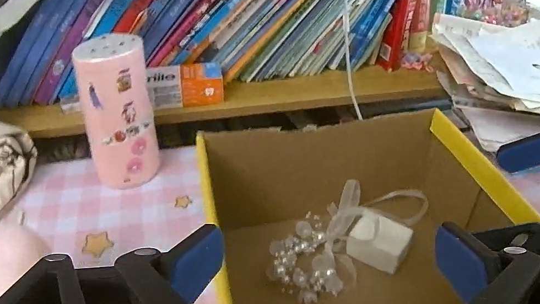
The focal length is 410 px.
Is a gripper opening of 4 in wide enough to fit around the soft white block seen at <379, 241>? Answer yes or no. yes
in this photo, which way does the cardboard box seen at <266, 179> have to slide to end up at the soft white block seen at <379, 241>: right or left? right
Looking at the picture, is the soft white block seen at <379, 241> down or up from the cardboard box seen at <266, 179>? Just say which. down
